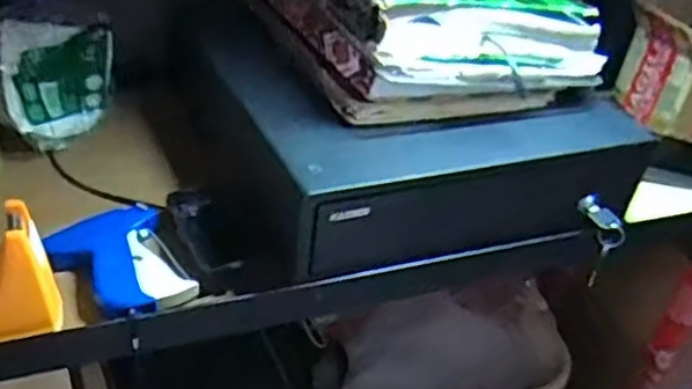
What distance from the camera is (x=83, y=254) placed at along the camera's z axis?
1.871ft

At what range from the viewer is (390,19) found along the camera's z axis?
0.574 metres

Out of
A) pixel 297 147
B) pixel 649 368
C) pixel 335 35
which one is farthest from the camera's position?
pixel 649 368

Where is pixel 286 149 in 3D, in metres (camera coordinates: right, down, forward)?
(-0.047, -0.032, 0.582)

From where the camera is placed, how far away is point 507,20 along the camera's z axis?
623mm

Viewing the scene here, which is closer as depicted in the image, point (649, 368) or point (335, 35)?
point (335, 35)

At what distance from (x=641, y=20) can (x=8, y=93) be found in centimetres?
68.5

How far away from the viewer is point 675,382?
90.8 centimetres

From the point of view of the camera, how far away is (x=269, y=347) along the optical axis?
2.919 feet

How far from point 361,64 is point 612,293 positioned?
1.596ft

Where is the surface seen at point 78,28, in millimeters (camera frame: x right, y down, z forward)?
(-243, -147, 691)

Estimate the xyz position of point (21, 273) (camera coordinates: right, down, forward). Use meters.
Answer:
(-0.219, 0.054, 0.490)

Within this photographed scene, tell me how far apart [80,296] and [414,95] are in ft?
1.001

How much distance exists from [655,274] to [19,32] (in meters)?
0.718

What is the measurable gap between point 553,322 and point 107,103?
0.590m

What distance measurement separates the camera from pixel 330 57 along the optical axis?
0.652m

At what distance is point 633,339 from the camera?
3.011 ft

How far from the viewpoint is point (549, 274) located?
37.71 inches

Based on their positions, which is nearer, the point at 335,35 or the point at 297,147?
the point at 297,147

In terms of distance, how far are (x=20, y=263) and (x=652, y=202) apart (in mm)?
652

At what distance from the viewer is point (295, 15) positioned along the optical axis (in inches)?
27.96

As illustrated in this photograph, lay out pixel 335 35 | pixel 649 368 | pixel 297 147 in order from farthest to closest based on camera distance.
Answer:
pixel 649 368, pixel 335 35, pixel 297 147
